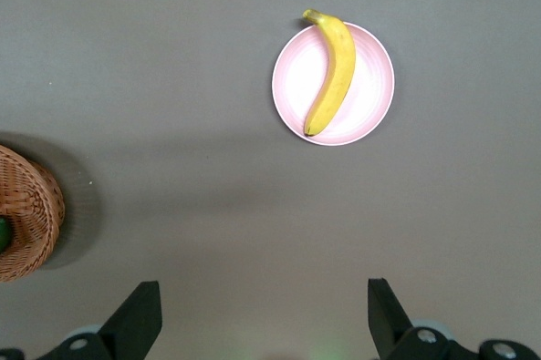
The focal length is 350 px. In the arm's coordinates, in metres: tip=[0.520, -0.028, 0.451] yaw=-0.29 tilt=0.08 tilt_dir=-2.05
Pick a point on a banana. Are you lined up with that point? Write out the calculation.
Banana: at (335, 32)
Going straight down, the gripper lands at: (282, 140)
Gap right in the image ≈ 0.081 m
Gap up in the image ≈ 0.171 m
Image right, in the arm's axes = (cos(yaw), sin(yaw)) = (cos(-0.29), sin(-0.29)) = (0.958, -0.286)
Image up, in the arm's axes = (-sin(yaw), cos(yaw)) = (0.286, 0.958)
Move = gap right × image right + gap up × image up = 0.081 × (0.958, -0.286) + 0.171 × (0.286, 0.958) = (0.127, 0.141) m
Target = tip + move = (0.520, -0.028) + (0.127, 0.141) = (0.647, 0.113) m
Length of the move = √(0.127² + 0.141²) = 0.190 m
Lined up (within 0.02 m)? 0.190 ≥ 0.02, so no
